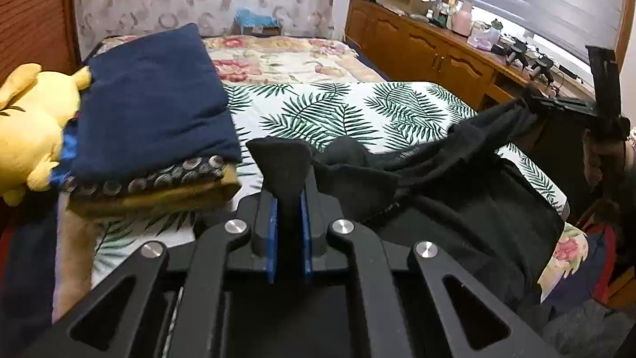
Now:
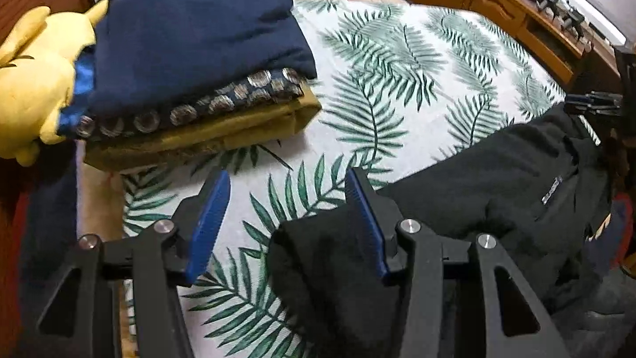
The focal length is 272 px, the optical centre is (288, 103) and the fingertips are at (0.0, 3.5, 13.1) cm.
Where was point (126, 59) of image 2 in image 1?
[99, 138]
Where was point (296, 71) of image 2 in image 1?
[222, 157]
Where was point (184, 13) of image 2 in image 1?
[143, 105]
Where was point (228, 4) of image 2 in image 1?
[176, 99]
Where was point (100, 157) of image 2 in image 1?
[80, 208]
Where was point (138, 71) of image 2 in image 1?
[107, 149]
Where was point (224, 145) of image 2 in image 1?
[170, 208]
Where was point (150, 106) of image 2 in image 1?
[114, 177]
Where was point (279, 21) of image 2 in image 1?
[213, 116]
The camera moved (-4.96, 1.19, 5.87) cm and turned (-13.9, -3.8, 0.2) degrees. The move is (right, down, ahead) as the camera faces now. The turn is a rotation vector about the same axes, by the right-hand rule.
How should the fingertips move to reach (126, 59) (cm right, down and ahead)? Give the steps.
Same point in image 1: (99, 138)
Lens distortion: too large to triangulate
Estimated depth ~ 16.1 cm
Right of the camera ~ -11.2 cm
Down from the camera ~ -3.0 cm
From the fingertips = (right, down, depth) - fingertips = (-11.2, -3.0, 16.1) - (0.0, 3.5, 13.1) = (-11.2, -6.5, 3.0) cm
If I closed now, would that point be between the fingertips? no
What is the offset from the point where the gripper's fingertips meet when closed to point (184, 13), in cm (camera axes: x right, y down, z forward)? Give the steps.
Same point in image 1: (143, 105)
Lens distortion: too large to triangulate
Estimated depth ~ 19.0 cm
Right of the camera ~ -8.0 cm
Down from the camera ~ -6.9 cm
From the fingertips = (right, down, depth) - fingertips = (-8.0, -6.9, 19.0) - (0.0, 3.5, 13.1) = (-8.0, -10.4, 5.9) cm
If I closed now, would that point be between the fingertips? no
